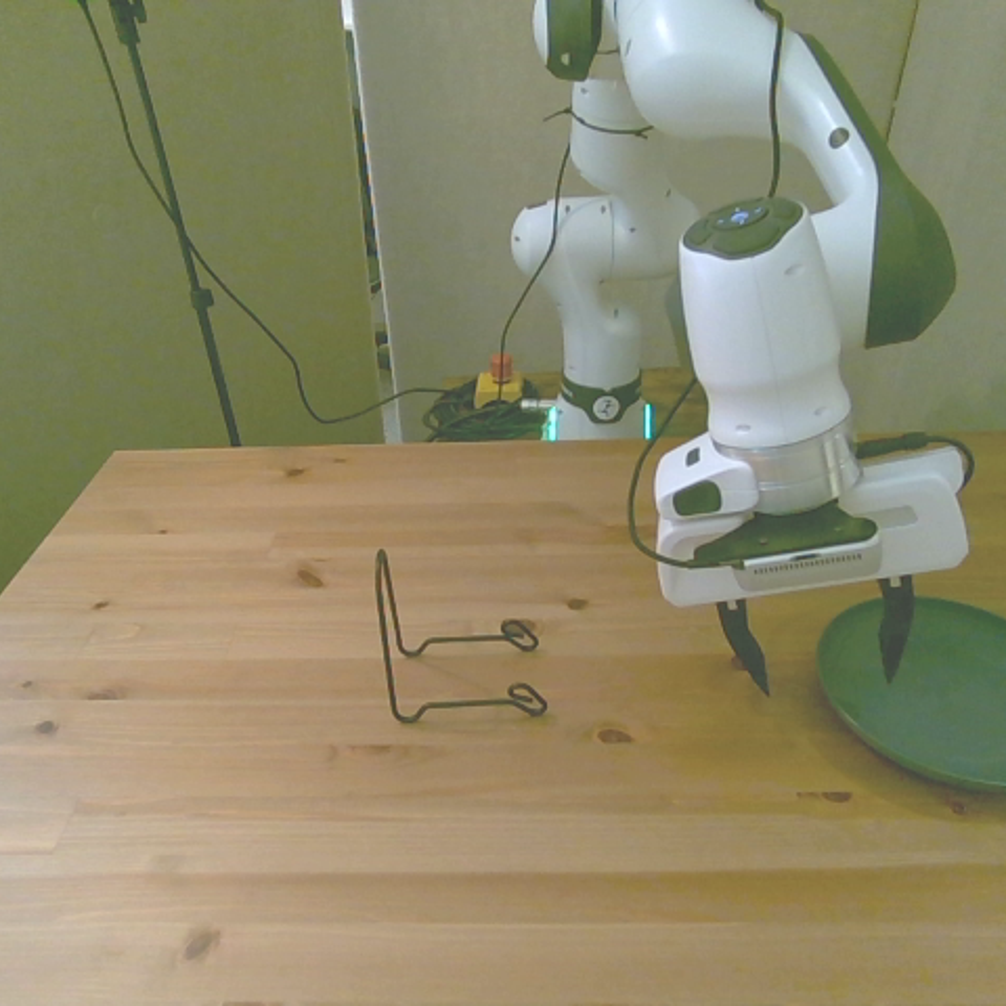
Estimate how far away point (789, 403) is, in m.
0.48
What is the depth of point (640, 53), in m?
0.63
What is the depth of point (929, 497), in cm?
50.8
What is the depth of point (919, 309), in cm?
51.4
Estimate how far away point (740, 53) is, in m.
0.59
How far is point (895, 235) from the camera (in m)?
0.51
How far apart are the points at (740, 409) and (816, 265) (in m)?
0.09
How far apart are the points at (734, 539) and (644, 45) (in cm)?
38.3
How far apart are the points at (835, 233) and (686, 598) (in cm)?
26.0
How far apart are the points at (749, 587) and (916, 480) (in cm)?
12.6
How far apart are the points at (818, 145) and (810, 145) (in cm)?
1.7
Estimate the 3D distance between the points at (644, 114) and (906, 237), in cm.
25.4
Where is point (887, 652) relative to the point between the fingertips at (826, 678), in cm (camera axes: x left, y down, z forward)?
-2.8, -2.5, -3.5
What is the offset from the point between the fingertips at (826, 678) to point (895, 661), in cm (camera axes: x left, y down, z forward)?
-3.5, -1.9, -3.3
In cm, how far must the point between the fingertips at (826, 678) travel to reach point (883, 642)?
5.6
